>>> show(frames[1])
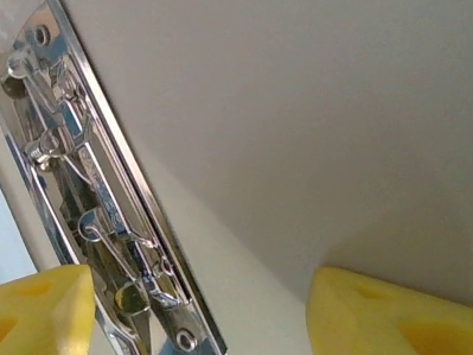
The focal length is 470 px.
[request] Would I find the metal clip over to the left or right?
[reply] left
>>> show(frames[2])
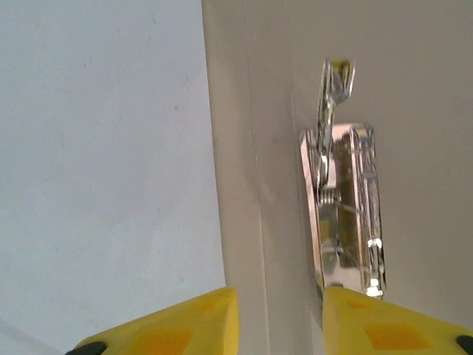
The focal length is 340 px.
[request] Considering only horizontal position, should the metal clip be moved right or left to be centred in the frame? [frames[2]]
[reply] left
